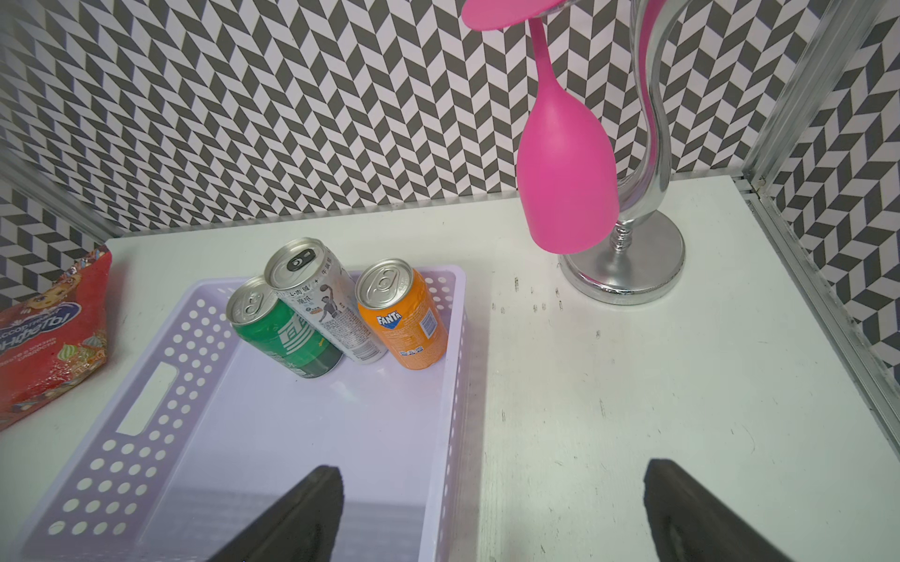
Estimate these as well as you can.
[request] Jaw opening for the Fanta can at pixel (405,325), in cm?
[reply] 6.1 centimeters.
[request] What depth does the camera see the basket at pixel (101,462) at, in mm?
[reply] 295 millimeters.
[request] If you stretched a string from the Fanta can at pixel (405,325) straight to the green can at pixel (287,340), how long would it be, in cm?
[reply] 12.6 centimeters.
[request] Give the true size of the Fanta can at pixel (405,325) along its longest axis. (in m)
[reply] 0.124 meters.
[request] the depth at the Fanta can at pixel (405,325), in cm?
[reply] 28.9 centimeters.
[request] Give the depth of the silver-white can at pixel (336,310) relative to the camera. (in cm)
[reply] 29.6 centimeters.
